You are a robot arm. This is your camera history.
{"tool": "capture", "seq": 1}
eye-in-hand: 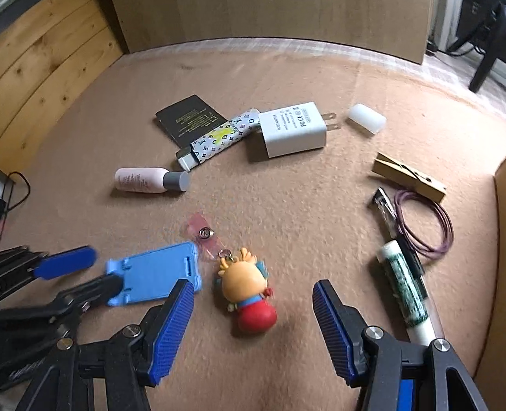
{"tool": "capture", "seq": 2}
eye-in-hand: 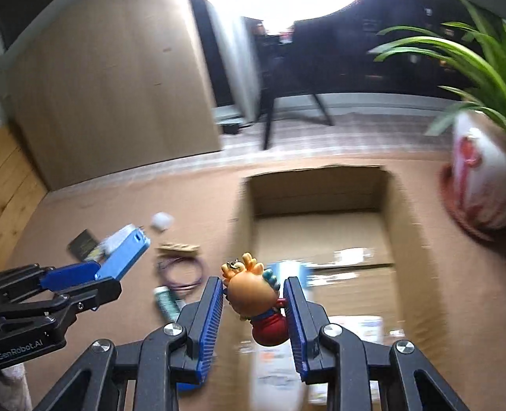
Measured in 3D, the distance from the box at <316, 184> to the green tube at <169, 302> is 8 inches.
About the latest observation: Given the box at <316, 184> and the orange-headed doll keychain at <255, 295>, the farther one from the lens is the box.
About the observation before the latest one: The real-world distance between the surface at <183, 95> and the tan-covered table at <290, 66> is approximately 5 inches.
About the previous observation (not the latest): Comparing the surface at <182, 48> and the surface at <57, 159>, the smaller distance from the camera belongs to the surface at <57, 159>.
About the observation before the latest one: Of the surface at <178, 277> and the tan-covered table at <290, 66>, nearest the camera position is the surface at <178, 277>.
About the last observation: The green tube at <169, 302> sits 9 inches from the camera.
